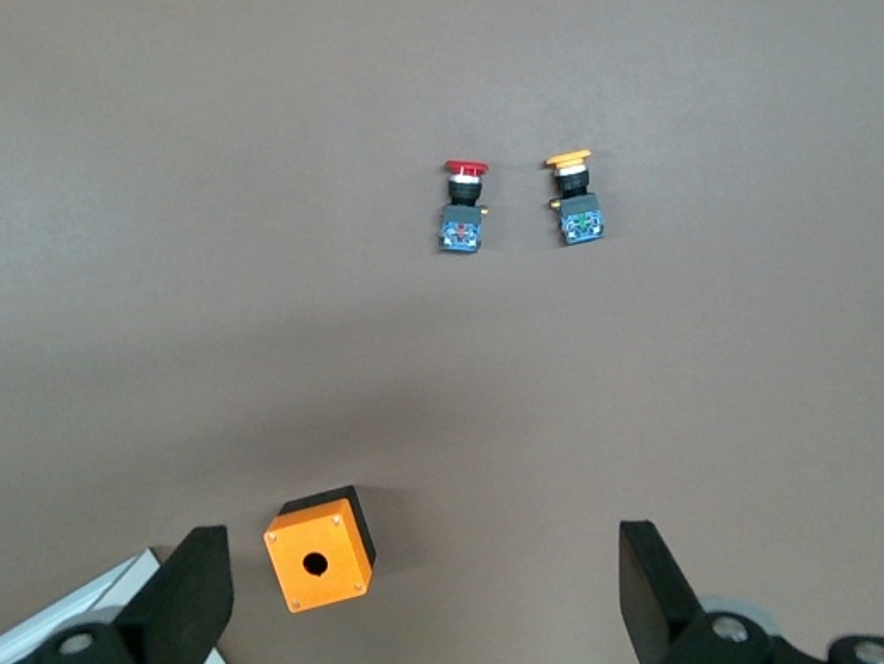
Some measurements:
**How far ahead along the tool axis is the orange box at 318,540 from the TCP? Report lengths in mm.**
385 millimetres.

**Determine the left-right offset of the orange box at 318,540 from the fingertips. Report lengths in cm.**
For the orange box at 318,540: 11.5 centimetres left.

